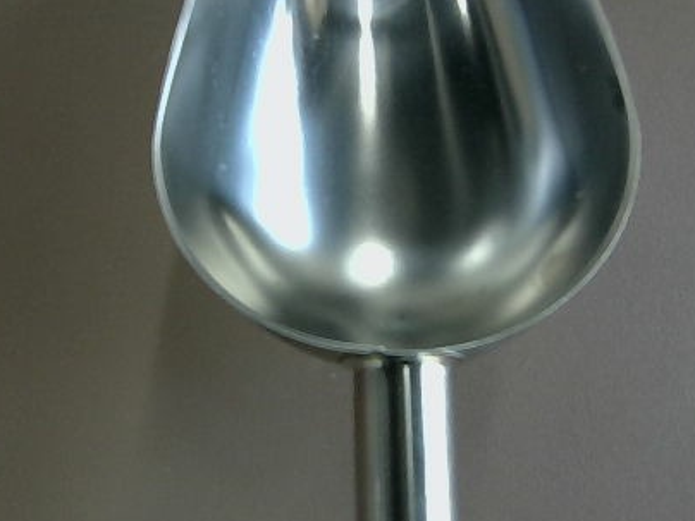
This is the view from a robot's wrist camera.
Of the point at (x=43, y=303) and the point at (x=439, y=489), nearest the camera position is the point at (x=439, y=489).
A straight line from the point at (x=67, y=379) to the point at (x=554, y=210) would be 14.0 cm long.
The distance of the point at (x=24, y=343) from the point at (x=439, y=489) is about 14.3 cm.
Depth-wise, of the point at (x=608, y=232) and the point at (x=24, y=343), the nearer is the point at (x=608, y=232).
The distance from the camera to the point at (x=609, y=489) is 21.6 cm.
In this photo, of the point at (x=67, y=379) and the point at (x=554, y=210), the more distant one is the point at (x=67, y=379).
